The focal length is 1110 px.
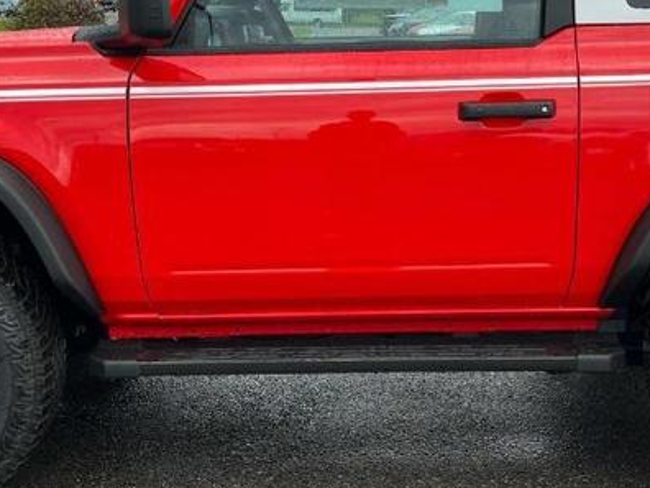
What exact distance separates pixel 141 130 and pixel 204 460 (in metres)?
1.21

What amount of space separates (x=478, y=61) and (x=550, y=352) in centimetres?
86

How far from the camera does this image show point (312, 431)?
3.98 m

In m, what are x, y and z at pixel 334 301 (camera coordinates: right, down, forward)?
(0.03, 0.17, 3.26)

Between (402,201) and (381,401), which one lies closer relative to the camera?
(402,201)

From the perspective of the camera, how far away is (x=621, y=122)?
302 cm

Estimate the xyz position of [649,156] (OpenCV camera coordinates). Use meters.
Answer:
(0.90, -0.24, 3.03)

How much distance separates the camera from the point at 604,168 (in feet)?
10.00

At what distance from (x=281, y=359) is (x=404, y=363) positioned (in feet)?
1.17

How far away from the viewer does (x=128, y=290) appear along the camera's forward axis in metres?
3.26

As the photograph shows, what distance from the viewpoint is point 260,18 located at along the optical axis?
321 centimetres

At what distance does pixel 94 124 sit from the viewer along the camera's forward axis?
3.11 metres

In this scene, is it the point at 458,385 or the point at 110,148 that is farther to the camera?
the point at 458,385

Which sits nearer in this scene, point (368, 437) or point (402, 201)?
point (402, 201)

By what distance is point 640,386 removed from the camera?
438cm

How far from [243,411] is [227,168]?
138cm

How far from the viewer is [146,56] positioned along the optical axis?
3149mm

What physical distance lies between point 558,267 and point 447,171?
44cm

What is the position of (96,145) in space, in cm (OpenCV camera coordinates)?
(-64, -28, 312)

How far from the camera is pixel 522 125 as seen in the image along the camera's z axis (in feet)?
9.94

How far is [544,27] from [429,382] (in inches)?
72.0
